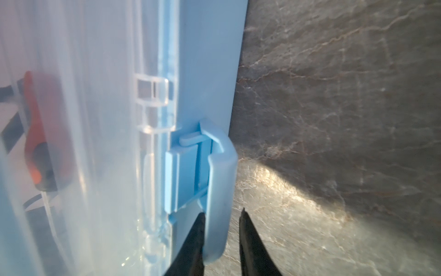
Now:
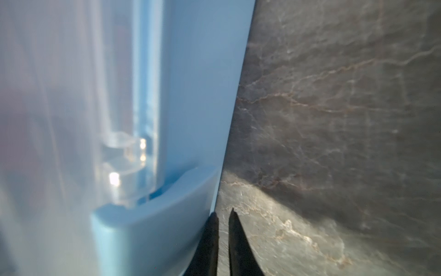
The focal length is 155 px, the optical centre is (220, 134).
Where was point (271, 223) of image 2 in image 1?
[277, 192]
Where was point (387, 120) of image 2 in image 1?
[375, 81]
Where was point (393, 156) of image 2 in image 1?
[383, 112]
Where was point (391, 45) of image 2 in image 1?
[373, 14]
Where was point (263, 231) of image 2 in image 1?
[270, 201]
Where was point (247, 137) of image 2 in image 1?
[252, 113]
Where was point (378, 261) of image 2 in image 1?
[377, 214]
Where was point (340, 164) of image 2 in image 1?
[337, 126]
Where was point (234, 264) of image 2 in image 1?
on the gripper
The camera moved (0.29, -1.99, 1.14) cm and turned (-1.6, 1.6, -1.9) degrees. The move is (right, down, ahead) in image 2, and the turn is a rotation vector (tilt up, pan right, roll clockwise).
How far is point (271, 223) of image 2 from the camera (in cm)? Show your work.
In image 1: (277, 192)
Lens distortion: small, but non-square pixels can throw off triangulation
Depth: about 11.3 cm
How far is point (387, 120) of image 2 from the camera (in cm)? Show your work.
In image 1: (375, 81)
Lens distortion: small
Corrected for the turn = (375, 81) rotated by (1.6, -1.6, 1.9) degrees = (370, 83)
Shift in y = 83 - 120 = -37 px
Pixels from centre = 83 - 134 = -51 px
Depth = (focal length * move down - pixels from centre * move ahead) / shift = (155 * (-1.99) - (-51) * 1.14) / (-37) = (-308.45 - (-58.14)) / (-37) = -250.31 / (-37) = 6.8 cm
